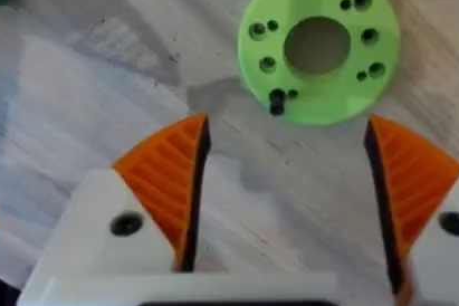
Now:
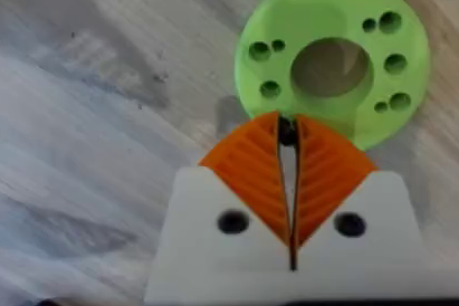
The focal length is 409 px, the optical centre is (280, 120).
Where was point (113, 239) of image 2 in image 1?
hidden
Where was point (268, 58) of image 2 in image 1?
[265, 37]
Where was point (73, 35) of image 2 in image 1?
[102, 20]
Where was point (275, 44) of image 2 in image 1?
[270, 24]
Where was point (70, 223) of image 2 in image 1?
hidden
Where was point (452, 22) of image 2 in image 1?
[418, 8]
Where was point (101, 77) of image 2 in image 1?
[123, 58]
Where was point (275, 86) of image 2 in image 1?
[271, 62]
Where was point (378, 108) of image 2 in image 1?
[359, 77]
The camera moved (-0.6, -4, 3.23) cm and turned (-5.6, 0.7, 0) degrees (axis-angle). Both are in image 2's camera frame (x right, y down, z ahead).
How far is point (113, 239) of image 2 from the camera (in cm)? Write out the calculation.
Match in image 1: hidden, so can't triangulate
Depth by eye ~ 26.3 cm
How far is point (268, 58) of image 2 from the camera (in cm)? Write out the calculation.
Match in image 1: (265, 37)
Lens distortion: small
Corrected for the turn = (265, 37) rotated by (5.6, -0.7, 0) degrees = (260, -6)
Parallax in y = -6 - 58 = -64 px
Pixels from centre = -6 - 120 = -126 px
Depth = (focal length * move down - pixels from centre * move ahead) / parallax = (409 * (-4) - (-126) * 3.23) / (-64) = (-1636 - (-406.98)) / (-64) = -1229.02 / (-64) = 19.2 cm
